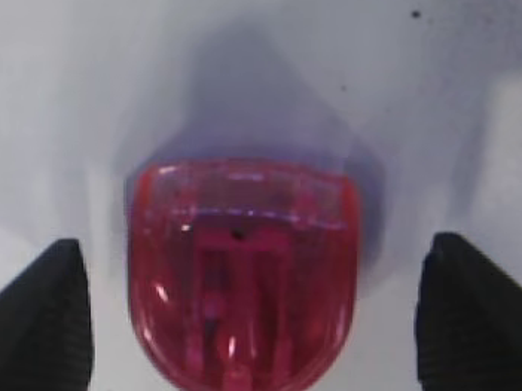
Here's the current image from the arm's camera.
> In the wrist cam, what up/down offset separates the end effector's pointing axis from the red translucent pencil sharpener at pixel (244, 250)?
Up 5 millimetres
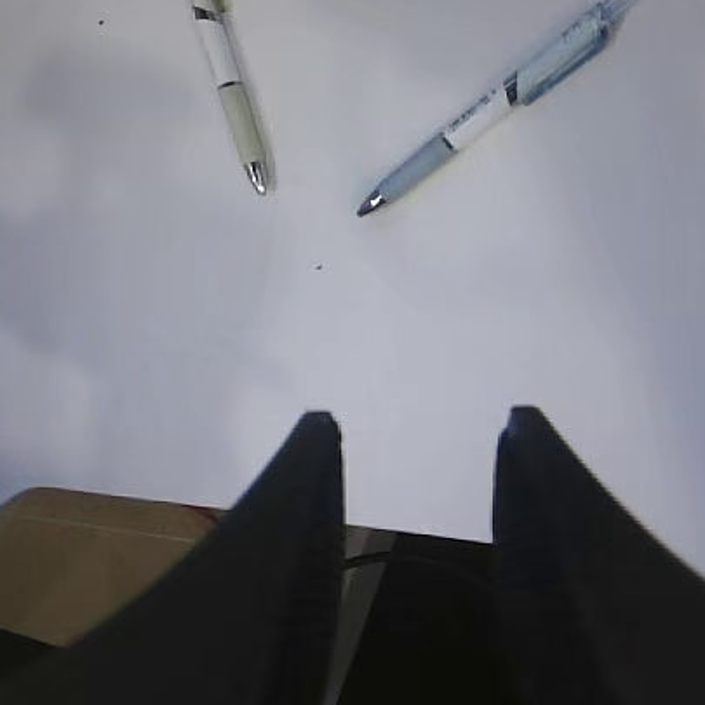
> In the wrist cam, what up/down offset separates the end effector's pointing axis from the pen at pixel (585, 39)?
Up 9 millimetres
